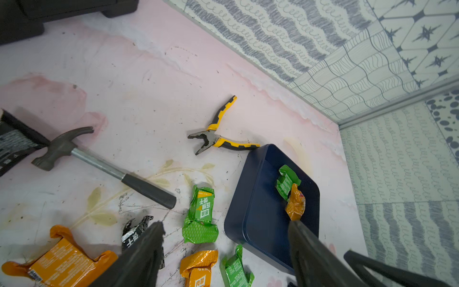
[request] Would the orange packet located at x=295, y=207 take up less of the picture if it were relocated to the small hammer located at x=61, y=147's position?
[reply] no
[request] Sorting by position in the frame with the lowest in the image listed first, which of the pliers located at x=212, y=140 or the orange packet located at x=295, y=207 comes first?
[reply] the orange packet
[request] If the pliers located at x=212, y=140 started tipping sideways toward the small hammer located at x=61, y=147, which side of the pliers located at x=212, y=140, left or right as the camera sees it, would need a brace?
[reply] left
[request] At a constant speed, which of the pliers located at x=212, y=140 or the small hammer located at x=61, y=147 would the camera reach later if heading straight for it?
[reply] the pliers
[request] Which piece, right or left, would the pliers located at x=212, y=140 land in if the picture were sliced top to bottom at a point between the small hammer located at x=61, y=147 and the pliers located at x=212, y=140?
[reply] right
